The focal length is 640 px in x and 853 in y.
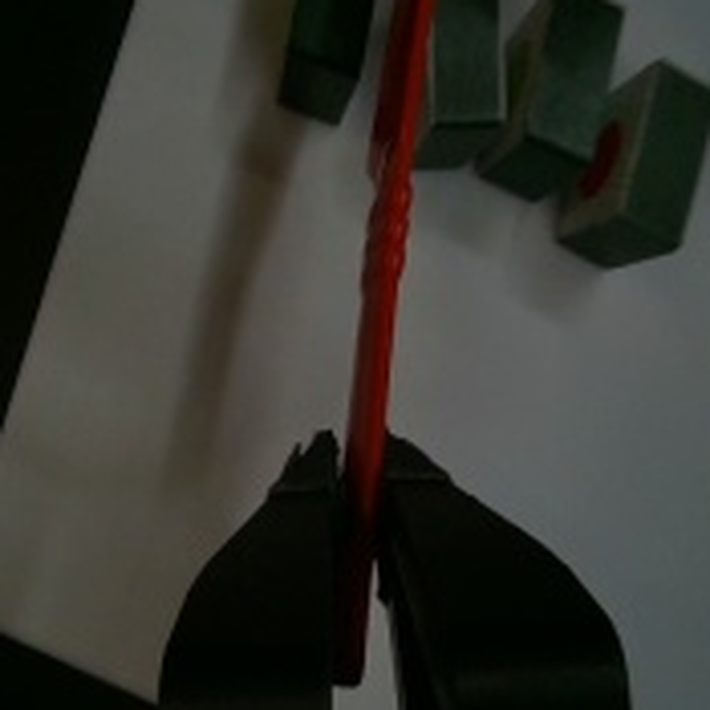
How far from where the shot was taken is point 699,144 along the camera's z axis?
7.31 inches

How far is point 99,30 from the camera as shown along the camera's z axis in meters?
0.192

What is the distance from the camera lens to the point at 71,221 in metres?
0.188

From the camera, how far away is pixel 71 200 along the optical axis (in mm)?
189

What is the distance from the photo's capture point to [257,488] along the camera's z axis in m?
0.196

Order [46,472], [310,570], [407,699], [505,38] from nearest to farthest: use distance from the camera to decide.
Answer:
[310,570] < [407,699] < [46,472] < [505,38]

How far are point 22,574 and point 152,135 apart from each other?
0.107 m

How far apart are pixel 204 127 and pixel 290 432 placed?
2.95 inches

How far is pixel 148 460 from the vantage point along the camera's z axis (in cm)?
19.1

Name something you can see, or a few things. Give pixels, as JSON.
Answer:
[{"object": "red toy knife", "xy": [403, 168]}]

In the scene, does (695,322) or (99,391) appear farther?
(695,322)

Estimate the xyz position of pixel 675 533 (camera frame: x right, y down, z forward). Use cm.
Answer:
(10.9, 4.6, 21.9)

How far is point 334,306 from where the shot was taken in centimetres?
20.1

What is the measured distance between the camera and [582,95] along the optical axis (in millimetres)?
180

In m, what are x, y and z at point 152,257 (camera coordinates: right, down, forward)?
(-0.062, -0.022, 0.192)

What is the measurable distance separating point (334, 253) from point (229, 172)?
0.037 m

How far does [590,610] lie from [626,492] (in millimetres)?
153

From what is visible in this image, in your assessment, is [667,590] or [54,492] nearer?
[54,492]
